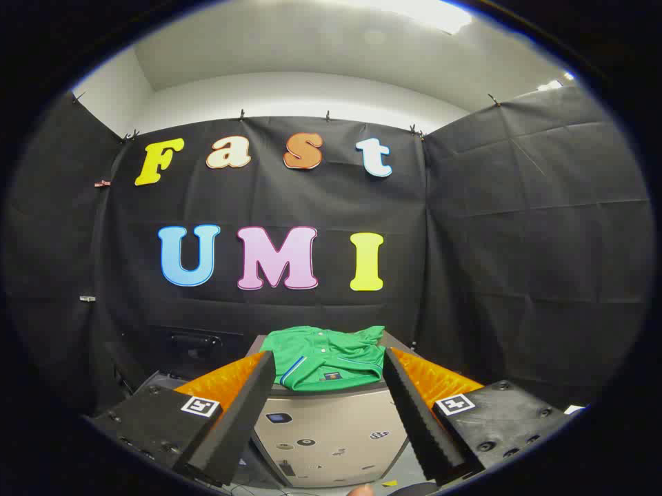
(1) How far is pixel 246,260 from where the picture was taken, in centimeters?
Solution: I'd estimate 94.4 cm.
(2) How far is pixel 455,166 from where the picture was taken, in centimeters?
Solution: I'd estimate 91.4 cm.
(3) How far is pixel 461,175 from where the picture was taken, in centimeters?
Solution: I'd estimate 88.2 cm.
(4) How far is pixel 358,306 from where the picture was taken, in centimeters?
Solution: I'd estimate 100.8 cm.
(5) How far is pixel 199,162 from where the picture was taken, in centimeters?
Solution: I'd estimate 95.2 cm.
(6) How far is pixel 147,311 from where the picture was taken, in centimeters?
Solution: I'd estimate 77.6 cm.
